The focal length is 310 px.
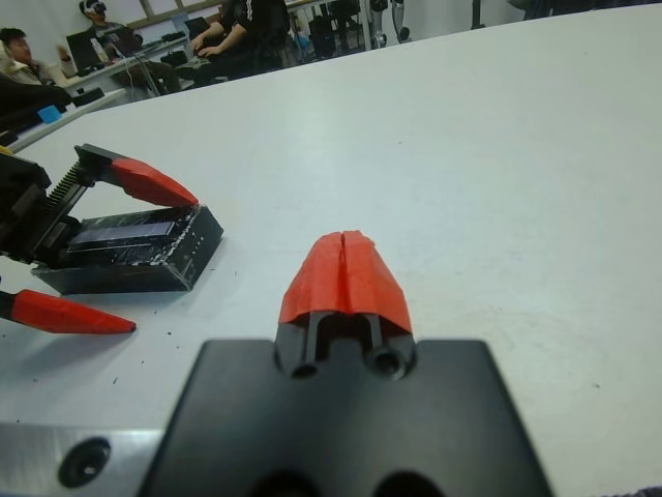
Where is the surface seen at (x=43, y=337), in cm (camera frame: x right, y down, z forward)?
(-17.5, 4.0, 17.8)

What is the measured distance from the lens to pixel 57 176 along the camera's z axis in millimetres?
418

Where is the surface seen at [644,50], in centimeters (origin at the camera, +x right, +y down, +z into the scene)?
(32.8, -23.5, 31.5)

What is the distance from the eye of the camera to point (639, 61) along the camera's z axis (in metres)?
0.296

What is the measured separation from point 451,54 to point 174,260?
1.564ft

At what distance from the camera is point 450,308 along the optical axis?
5.31 inches

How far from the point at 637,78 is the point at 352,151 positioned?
26.7cm

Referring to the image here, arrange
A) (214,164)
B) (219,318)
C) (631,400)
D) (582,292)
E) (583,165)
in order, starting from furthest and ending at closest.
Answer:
(214,164), (583,165), (219,318), (582,292), (631,400)

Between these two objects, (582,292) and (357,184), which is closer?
(582,292)

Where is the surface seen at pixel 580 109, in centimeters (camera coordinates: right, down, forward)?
(19.2, -12.7, 24.4)

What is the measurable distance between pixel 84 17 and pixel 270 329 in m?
3.998

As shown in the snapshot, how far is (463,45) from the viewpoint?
467mm

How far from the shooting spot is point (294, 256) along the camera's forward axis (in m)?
0.183

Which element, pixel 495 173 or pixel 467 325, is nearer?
pixel 467 325

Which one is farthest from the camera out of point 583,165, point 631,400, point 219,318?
point 583,165

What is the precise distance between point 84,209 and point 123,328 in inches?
8.66

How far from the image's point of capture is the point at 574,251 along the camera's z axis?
0.143 meters

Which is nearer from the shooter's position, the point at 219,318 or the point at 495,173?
the point at 219,318

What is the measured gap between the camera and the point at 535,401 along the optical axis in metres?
0.102

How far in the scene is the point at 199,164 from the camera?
1.080ft

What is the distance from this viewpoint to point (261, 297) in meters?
0.164

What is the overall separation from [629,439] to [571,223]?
4.12 inches

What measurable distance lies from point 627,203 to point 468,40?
0.458m
